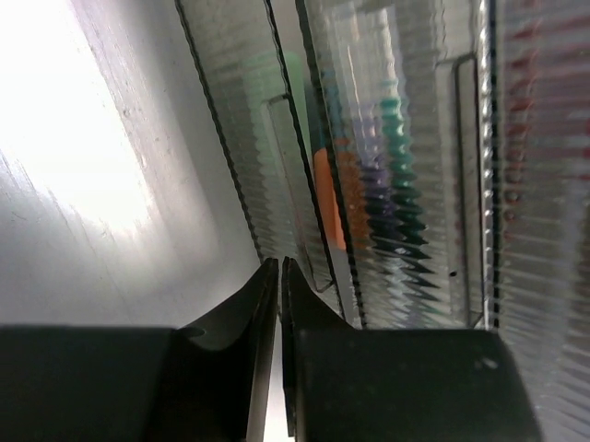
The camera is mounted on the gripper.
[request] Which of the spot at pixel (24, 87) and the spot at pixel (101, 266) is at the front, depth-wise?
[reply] The spot at pixel (24, 87)
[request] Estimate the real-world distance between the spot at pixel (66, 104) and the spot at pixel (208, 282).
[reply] About 8.7 centimetres
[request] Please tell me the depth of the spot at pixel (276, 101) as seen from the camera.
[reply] About 12.1 centimetres
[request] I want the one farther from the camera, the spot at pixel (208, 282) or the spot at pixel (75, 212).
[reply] The spot at pixel (208, 282)
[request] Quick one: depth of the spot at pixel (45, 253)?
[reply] About 12.0 centimetres
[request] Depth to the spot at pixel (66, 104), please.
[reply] About 11.7 centimetres
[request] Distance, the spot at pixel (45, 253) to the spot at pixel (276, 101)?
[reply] About 9.3 centimetres
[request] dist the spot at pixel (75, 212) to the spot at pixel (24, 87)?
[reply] About 4.1 centimetres
